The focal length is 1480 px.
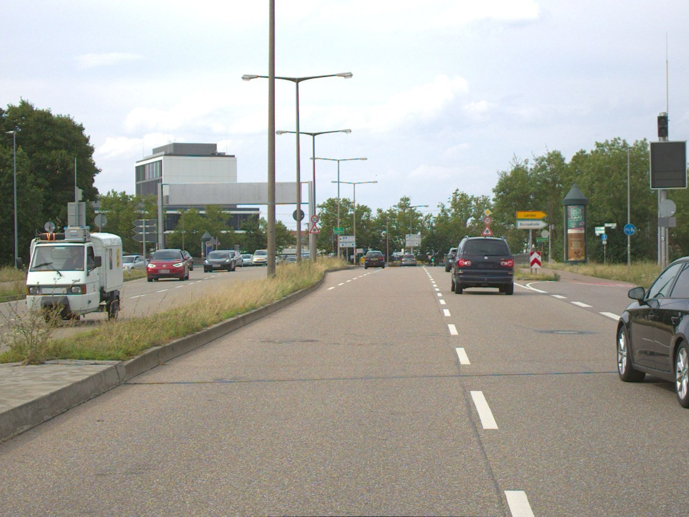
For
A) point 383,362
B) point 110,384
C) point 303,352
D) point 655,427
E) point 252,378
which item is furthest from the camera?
point 303,352

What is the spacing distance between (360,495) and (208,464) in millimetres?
1606

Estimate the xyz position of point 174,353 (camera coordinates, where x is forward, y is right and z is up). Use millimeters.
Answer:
(17559, -2022, -1120)

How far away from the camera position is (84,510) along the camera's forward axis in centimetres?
832

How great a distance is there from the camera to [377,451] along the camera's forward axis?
10.7 meters

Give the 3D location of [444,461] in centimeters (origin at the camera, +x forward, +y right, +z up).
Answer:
(1027, 70, -140)

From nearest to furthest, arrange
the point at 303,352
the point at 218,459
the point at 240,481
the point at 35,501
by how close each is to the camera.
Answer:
the point at 35,501, the point at 240,481, the point at 218,459, the point at 303,352

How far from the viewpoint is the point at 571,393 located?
14.9 m

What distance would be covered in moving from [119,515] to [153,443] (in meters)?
2.78

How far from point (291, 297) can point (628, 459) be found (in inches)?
920

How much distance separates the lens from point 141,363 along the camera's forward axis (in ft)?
52.1

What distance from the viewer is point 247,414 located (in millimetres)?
12748

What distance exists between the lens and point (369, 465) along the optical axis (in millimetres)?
10064

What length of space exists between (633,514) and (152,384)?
771cm

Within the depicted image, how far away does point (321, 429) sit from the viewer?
1178 cm

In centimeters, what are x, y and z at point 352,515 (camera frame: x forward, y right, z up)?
(826, 5, -143)

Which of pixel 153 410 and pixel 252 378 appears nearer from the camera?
pixel 153 410

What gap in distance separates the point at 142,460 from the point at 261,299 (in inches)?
687

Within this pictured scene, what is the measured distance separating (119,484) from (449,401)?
17.9ft

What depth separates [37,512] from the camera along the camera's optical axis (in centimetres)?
823

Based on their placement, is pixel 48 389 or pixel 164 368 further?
pixel 164 368

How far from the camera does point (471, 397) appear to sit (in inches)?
565

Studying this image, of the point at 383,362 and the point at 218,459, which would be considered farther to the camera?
the point at 383,362
